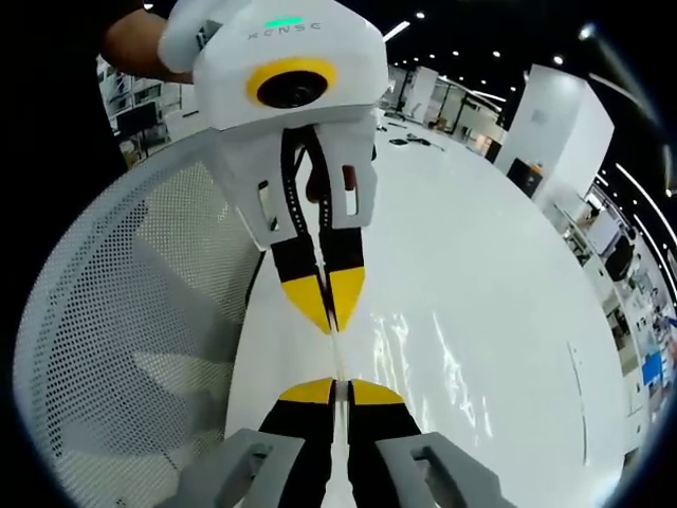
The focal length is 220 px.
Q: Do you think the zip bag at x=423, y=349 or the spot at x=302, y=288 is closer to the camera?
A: the spot at x=302, y=288
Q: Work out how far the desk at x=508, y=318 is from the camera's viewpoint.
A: 0.288 meters
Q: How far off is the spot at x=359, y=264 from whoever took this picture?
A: 0.153 meters
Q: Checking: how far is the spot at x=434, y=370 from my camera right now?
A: 0.215 meters
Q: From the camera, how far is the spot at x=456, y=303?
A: 0.286 meters
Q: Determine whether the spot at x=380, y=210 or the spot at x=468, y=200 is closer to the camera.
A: the spot at x=380, y=210
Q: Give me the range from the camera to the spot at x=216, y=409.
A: 0.161 meters
